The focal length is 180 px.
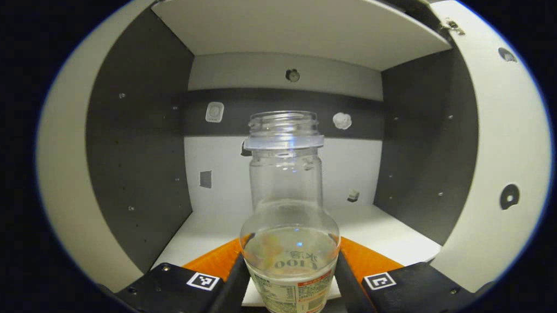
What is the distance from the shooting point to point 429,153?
23.6cm

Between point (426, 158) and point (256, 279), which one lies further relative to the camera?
point (426, 158)

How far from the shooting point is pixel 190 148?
1.123 feet

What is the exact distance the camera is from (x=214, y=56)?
0.317 metres

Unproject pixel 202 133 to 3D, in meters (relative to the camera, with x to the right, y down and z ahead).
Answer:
(-0.162, -0.056, 0.340)

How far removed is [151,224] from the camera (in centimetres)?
18.7

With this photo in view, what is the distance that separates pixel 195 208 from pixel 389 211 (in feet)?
1.560

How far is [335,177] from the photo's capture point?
390 millimetres

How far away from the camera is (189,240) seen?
25.5 cm

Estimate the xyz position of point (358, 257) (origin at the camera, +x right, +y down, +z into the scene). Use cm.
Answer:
(5.4, 7.9, 9.2)

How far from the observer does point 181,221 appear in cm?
29.7

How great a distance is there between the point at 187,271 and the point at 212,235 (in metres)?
0.252

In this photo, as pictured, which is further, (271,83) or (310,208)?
(271,83)

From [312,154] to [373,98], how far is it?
1.289ft

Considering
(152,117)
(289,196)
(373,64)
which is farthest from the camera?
(373,64)

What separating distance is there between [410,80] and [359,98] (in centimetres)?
14.0

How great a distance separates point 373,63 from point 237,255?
486mm

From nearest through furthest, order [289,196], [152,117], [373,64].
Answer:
[289,196] < [152,117] < [373,64]

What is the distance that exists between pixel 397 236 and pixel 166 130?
49.4cm

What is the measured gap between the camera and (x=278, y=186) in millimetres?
85

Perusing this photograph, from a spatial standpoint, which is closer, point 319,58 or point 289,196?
point 289,196

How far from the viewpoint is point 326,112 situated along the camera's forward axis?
36.1 cm

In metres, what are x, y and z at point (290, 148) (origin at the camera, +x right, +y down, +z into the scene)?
(0.006, -0.004, 0.082)
